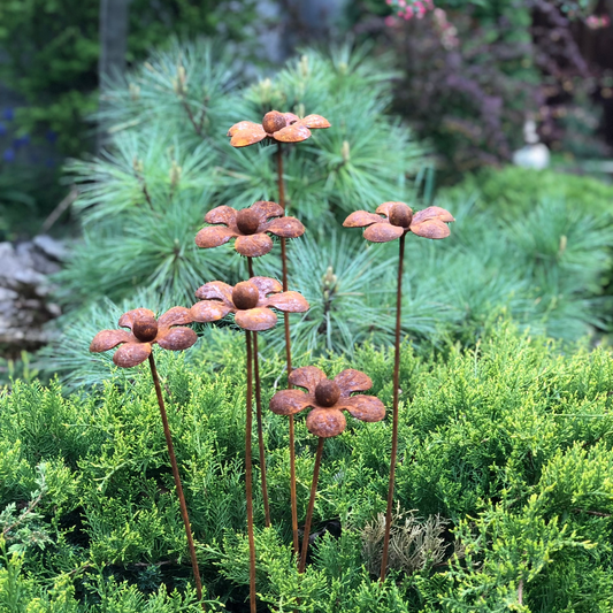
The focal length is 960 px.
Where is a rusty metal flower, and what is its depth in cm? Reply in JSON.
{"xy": [246, 303], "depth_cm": 86.9}
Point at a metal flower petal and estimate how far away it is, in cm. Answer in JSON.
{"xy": [326, 422], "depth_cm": 86.8}
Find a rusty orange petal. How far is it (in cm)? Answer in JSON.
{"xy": [383, 232], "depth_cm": 89.5}
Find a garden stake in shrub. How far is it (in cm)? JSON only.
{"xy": [280, 135], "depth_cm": 94.0}
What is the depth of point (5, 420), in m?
1.136
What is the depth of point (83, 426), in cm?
112.6
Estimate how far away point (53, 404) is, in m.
1.130
